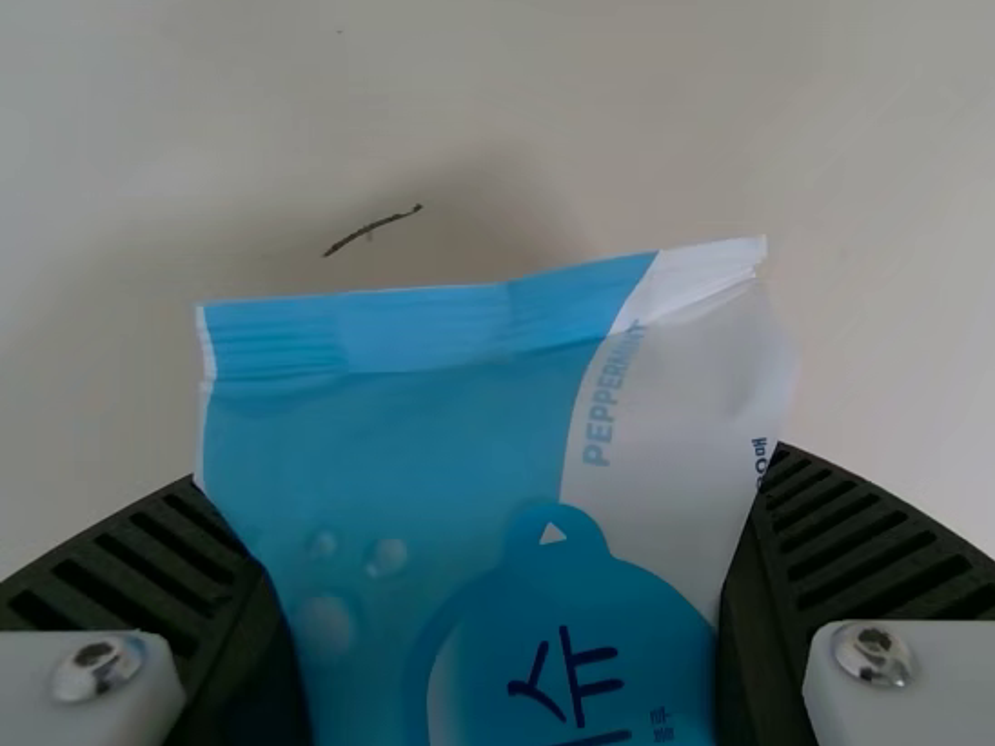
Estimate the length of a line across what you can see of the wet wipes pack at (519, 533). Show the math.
Real size ≈ 6.4 cm
Edges: (236, 533), (741, 533)
Size in pixels = 741 - 236 = 505 px
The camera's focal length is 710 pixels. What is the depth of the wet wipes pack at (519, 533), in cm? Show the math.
Distance = focal length * real size / size in pixels = 710 * 6.4 / 505 = 9.0 cm
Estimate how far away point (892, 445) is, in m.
0.176
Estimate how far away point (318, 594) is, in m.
0.086
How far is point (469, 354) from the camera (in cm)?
9.9
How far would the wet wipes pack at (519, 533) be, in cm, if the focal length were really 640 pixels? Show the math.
Distance = focal length * real size / size in pixels = 640 * 6.4 / 505 = 8.1 cm
